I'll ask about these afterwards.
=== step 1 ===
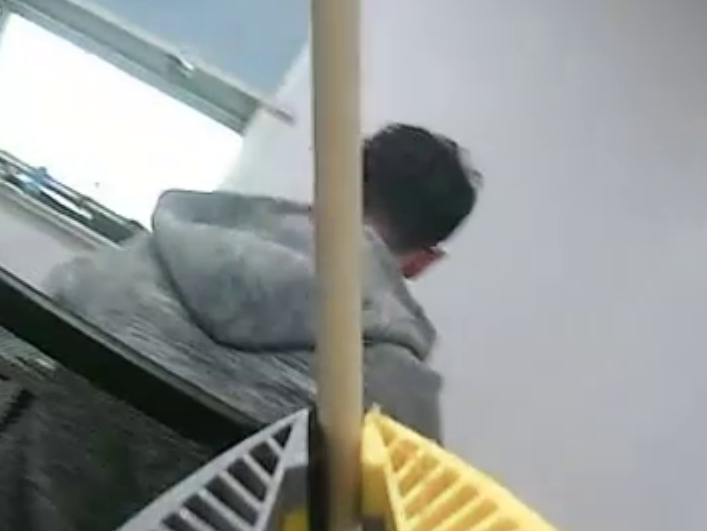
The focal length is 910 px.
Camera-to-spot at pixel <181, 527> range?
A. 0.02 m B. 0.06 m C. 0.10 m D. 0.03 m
C.
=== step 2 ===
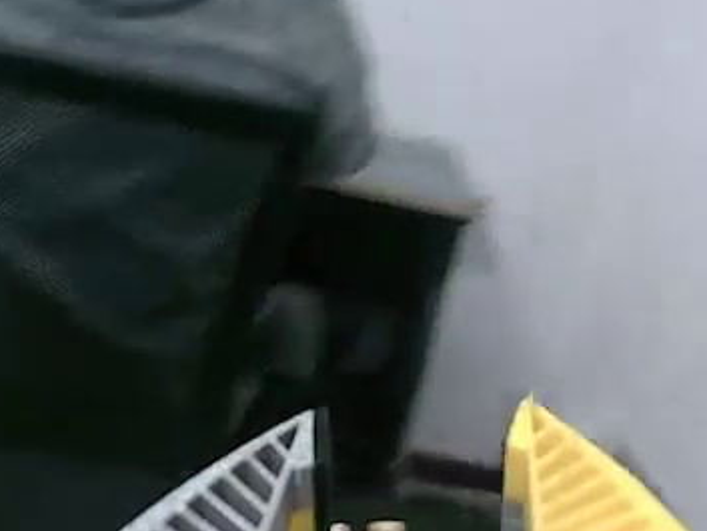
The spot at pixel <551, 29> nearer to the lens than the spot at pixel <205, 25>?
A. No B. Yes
A.
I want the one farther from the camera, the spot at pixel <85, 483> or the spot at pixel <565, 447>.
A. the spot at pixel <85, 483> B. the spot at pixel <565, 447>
A.
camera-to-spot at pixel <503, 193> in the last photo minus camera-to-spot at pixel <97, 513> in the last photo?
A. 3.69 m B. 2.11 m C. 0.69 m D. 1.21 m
D.
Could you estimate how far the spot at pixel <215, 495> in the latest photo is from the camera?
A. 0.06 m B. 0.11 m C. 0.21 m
B.
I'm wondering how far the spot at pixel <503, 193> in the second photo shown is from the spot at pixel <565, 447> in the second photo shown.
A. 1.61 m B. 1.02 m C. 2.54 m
A.
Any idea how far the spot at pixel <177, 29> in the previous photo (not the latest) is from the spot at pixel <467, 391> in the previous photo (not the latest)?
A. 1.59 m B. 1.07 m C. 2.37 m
B.
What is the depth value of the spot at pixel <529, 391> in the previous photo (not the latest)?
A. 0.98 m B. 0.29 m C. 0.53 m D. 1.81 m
D.
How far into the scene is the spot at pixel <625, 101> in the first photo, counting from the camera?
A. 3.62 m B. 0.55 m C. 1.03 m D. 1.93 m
D.
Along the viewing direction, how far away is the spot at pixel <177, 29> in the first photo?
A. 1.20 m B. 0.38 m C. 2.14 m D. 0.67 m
C.
